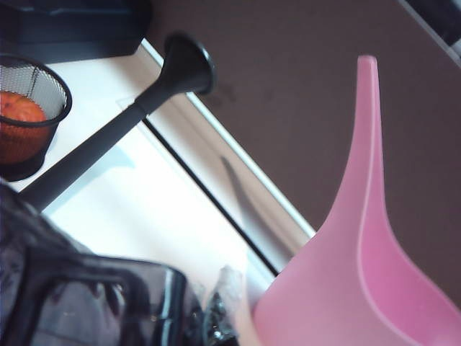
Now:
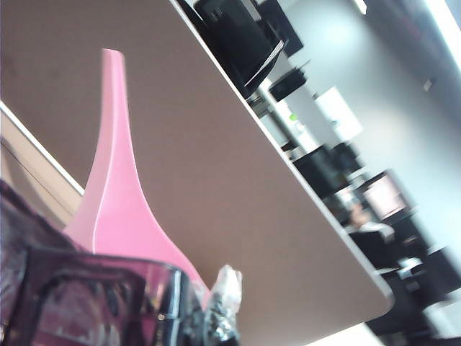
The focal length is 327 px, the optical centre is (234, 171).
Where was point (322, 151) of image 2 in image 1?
out of view
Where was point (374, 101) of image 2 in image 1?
out of view
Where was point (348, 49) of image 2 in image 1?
out of view
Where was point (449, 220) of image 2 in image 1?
out of view
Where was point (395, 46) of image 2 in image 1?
out of view
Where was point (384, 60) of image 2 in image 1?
out of view
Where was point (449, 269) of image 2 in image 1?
out of view
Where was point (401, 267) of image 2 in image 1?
out of view
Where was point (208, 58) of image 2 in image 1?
[439, 40]
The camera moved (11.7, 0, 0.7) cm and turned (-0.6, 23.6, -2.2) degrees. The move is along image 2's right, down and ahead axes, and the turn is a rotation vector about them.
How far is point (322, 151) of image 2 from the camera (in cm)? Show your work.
Same point in image 1: out of view, so can't triangulate
Depth ≈ 347.2 cm
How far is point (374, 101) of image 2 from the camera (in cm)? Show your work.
Same point in image 1: out of view, so can't triangulate
Depth ≈ 453.2 cm
